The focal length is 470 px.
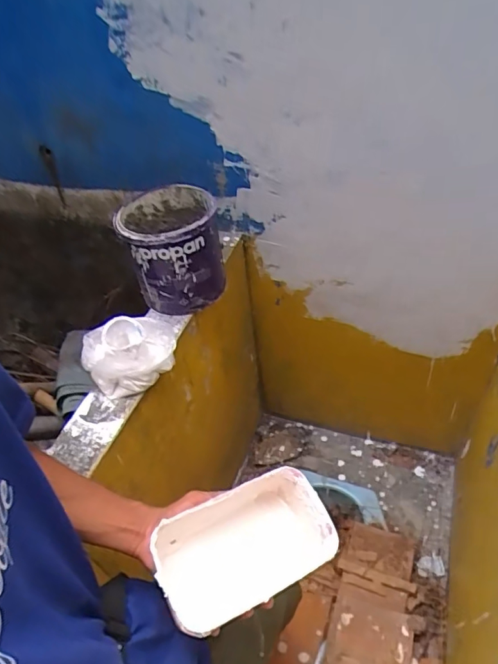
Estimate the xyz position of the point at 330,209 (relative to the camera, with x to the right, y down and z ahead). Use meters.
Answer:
(0.175, -0.265, 1.003)

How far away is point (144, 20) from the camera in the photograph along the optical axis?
0.836 m

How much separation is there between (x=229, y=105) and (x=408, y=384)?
0.842 meters

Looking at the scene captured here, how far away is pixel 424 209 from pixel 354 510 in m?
0.859

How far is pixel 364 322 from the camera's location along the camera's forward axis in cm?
118.5

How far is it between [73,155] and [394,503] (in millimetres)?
1270

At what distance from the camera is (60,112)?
3.407ft

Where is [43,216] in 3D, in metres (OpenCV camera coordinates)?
(-0.553, -0.312, 1.256)

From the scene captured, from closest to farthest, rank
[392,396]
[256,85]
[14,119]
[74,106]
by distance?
[256,85] → [74,106] → [14,119] → [392,396]

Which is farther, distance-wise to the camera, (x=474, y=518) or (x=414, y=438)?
(x=414, y=438)

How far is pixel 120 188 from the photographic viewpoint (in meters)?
1.113

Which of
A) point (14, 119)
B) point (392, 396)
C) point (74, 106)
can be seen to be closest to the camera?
point (74, 106)

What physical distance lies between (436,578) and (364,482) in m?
0.305

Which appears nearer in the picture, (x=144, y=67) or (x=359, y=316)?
(x=144, y=67)

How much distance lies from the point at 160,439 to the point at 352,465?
805 mm

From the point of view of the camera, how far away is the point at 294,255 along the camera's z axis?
1116 millimetres

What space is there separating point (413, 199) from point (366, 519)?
2.881 feet

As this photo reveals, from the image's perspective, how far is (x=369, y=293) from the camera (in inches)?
44.01

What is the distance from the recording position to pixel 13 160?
118.8 cm

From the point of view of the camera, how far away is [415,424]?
54.08 inches

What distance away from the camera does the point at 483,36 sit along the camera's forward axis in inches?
21.42

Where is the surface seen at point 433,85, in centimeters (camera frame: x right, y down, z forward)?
(27.2, -36.3, 68.7)

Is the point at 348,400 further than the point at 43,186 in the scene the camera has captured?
Yes
